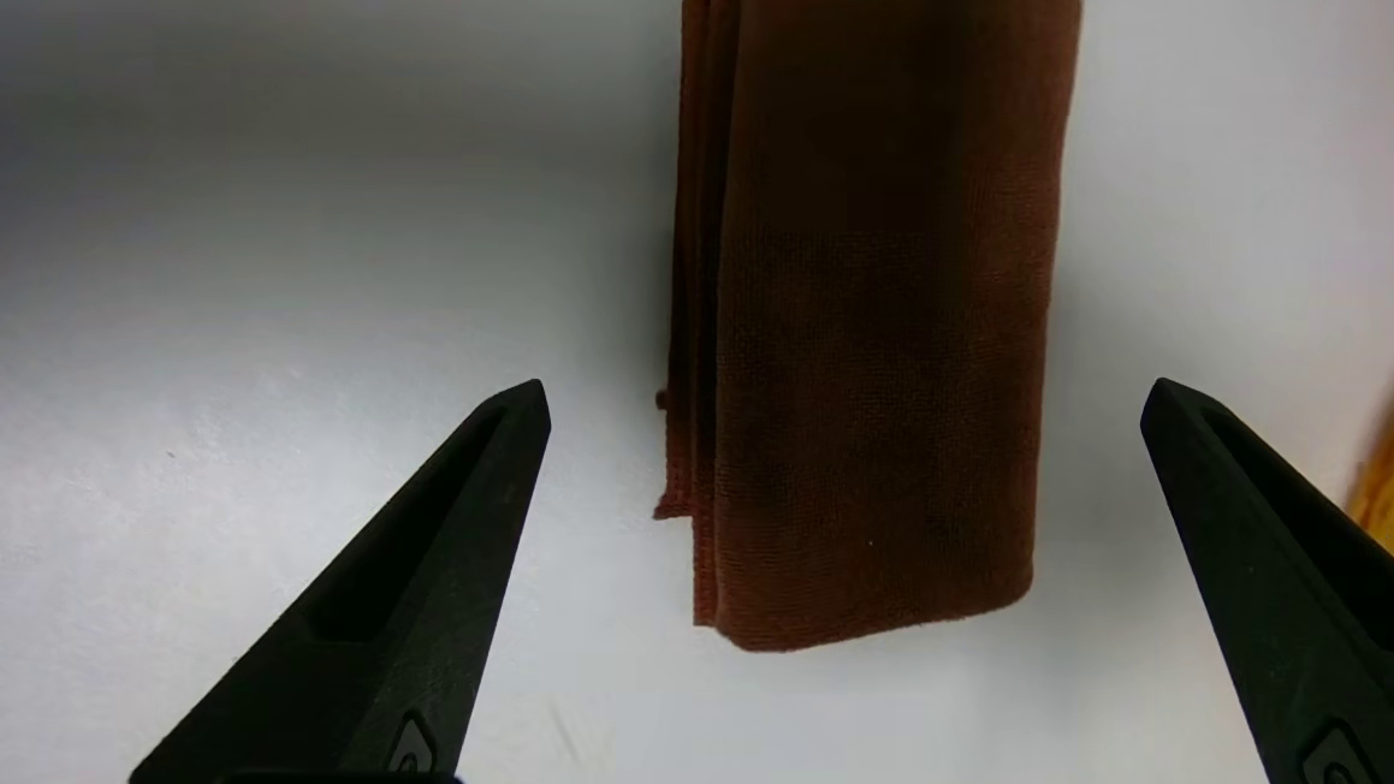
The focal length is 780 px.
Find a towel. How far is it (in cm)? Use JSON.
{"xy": [872, 326], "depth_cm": 18.2}
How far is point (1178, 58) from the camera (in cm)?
23.2
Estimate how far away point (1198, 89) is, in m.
0.236
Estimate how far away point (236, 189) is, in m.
0.172
